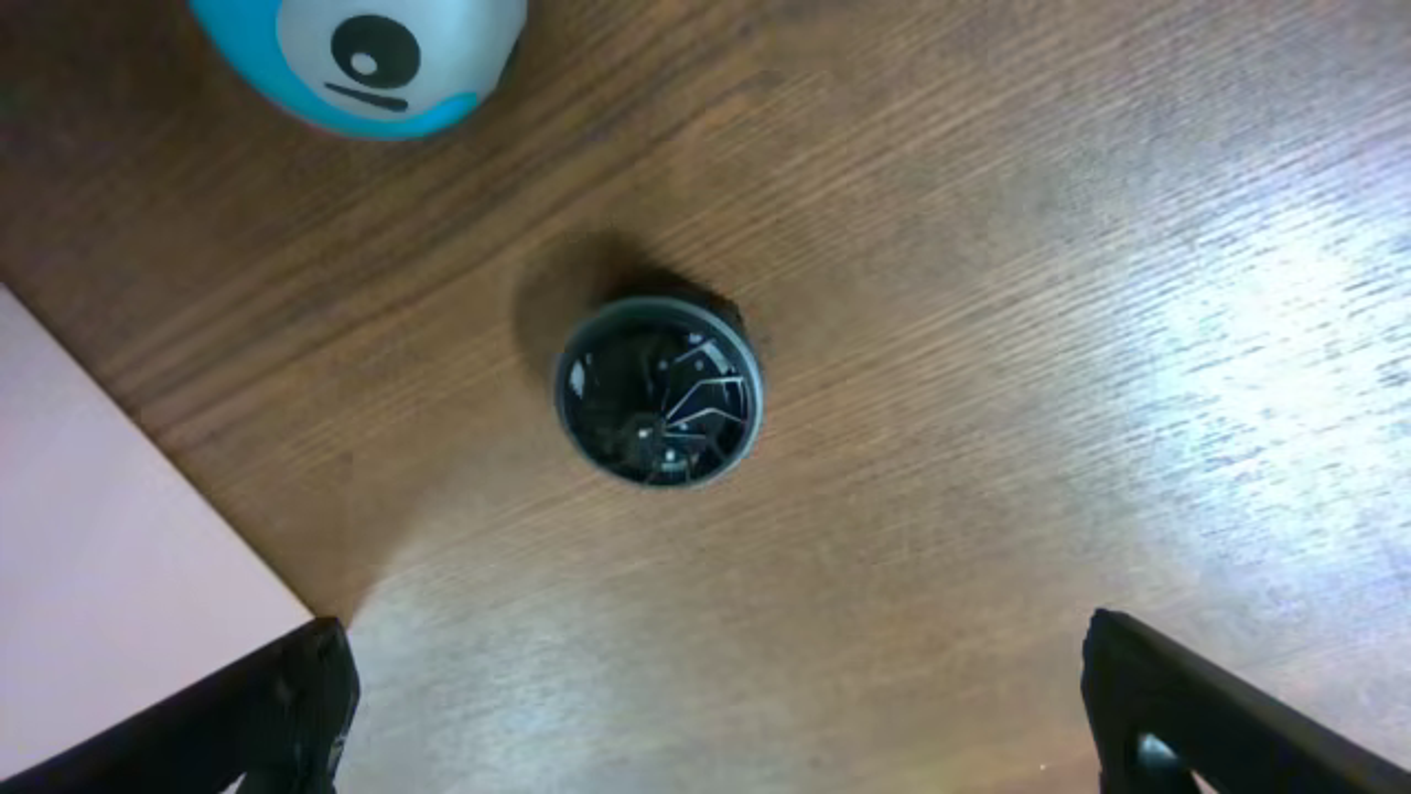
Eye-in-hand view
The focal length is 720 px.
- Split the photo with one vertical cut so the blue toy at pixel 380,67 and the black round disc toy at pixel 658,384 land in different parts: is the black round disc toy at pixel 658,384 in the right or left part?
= right
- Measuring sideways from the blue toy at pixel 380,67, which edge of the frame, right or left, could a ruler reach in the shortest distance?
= left
